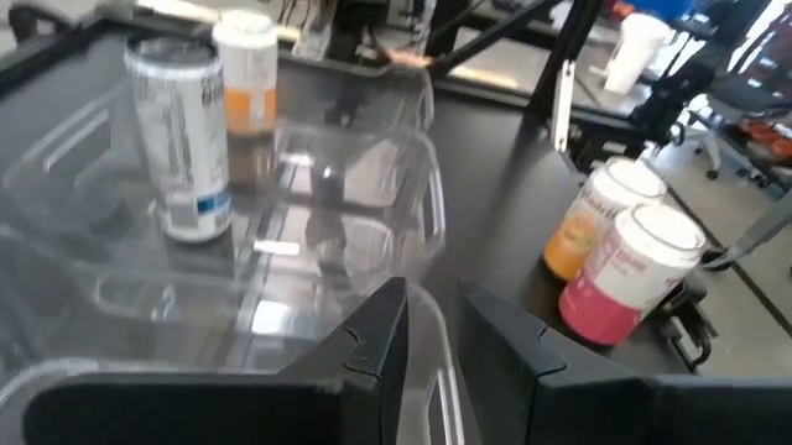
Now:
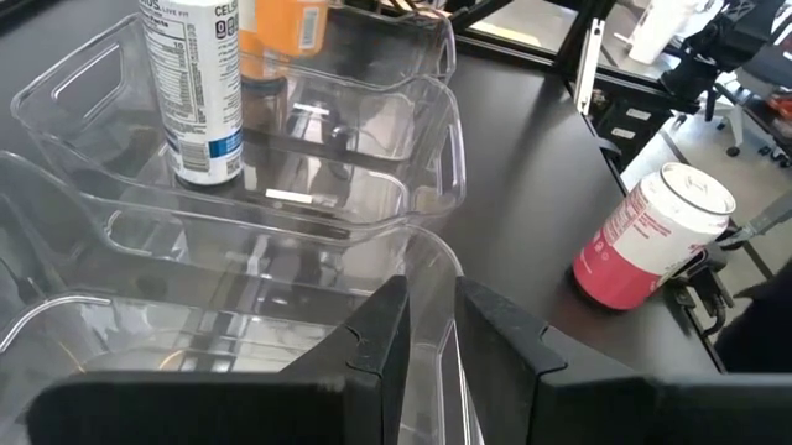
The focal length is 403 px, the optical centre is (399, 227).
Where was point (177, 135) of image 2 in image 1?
[166, 193]
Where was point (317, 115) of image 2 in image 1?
[303, 165]
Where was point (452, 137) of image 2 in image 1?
[431, 185]
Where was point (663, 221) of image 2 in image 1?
[638, 257]
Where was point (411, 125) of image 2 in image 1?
[394, 172]
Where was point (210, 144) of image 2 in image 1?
[198, 201]
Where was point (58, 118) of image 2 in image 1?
[48, 185]
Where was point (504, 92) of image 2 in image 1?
[484, 133]
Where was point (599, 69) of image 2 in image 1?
[574, 107]
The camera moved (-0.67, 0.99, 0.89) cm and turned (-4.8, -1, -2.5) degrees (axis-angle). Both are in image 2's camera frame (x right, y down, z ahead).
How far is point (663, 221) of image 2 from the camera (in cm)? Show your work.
In image 1: (638, 257)
Lens distortion: small
Without the rotation = (638, 257) rotated by (4.8, 1, 2.5) degrees = (646, 234)
Shift in x = 646 − 663 = -17 px
Pixels from centre = 646 − 399 = 247 px
Depth = (focal length × move right − pixels from centre × move ahead) ÷ shift = (403 × (-0.67) − 247 × 0.89) ÷ (-17) = (-270.01 − 219.83) ÷ (-17) = -489.84 ÷ (-17) = 28.8 cm
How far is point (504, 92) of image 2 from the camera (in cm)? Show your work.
In image 1: (484, 133)
Lens distortion: small
Without the rotation = (484, 133) rotated by (4.8, 1, 2.5) degrees = (498, 100)
Shift in y = 100 − 92 = 8 px, too small to triangulate
Depth by eye ≈ 58.9 cm
